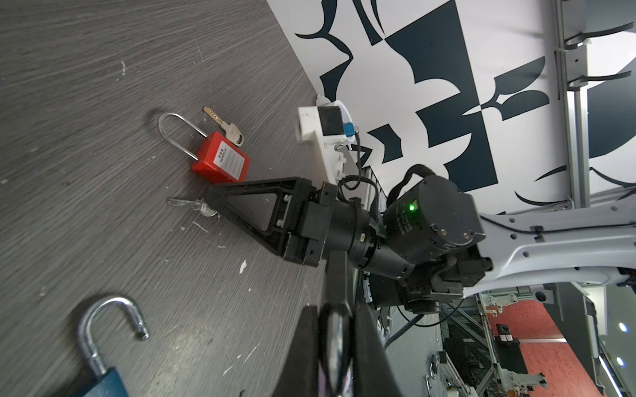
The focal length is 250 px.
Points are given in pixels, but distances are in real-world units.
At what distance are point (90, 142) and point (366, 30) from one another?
48.1 cm

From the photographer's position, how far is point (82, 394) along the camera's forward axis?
0.475 feet

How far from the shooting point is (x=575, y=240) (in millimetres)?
229

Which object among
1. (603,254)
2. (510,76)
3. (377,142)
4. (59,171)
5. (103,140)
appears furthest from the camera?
(377,142)

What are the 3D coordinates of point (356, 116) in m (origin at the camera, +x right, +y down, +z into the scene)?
(0.097, -0.189, 0.595)

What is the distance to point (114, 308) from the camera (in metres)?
0.173

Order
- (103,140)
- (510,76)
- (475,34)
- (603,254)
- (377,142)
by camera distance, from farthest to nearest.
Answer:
(377,142)
(510,76)
(475,34)
(603,254)
(103,140)

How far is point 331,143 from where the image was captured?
246mm

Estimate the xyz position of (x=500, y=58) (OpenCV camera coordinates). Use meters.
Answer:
(0.357, -0.255, 0.448)

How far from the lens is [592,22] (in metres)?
0.376

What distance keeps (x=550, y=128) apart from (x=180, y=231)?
703 mm

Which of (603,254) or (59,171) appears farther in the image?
(603,254)

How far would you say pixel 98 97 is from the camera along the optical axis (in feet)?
0.619

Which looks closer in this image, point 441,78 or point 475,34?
point 475,34

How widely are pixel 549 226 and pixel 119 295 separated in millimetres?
368

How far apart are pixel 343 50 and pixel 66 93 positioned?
465 mm

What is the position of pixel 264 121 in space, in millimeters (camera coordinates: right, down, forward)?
(-73, -101, 346)

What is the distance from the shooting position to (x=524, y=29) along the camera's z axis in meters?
0.411

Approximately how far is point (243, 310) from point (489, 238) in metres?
0.255

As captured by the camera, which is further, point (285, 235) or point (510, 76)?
point (510, 76)

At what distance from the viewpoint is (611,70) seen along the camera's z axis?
0.409 m

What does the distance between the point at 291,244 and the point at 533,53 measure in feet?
1.849

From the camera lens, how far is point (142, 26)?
0.751 feet
